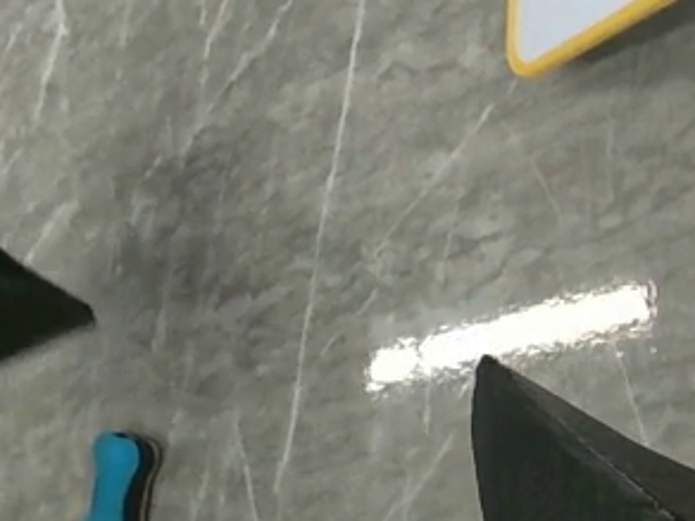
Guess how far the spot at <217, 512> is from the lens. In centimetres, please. 51.1 centimetres
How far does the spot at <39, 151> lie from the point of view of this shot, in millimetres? 638 millimetres
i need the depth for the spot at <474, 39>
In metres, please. 0.466 metres
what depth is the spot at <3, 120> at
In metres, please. 0.666 metres
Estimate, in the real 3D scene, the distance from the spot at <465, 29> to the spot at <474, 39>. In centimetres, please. 0.8 centimetres
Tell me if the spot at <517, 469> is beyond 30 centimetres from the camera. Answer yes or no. No
